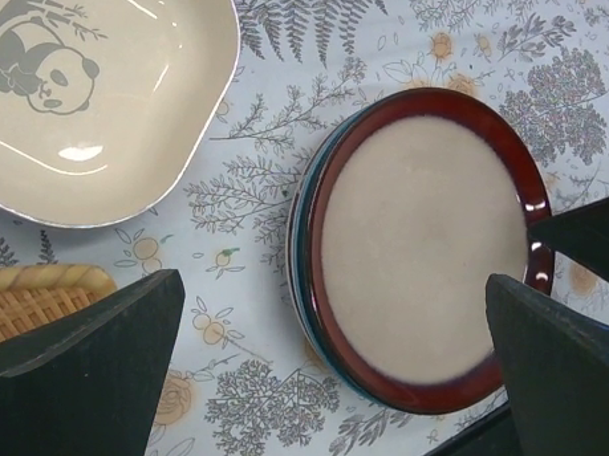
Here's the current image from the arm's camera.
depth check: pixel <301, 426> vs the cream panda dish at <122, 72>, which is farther Pixel <301, 426>.
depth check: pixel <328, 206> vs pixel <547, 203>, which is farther Pixel <547, 203>.
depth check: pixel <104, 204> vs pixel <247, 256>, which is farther Pixel <247, 256>.
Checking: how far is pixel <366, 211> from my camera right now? About 12.2 inches.
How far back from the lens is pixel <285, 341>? About 12.6 inches.
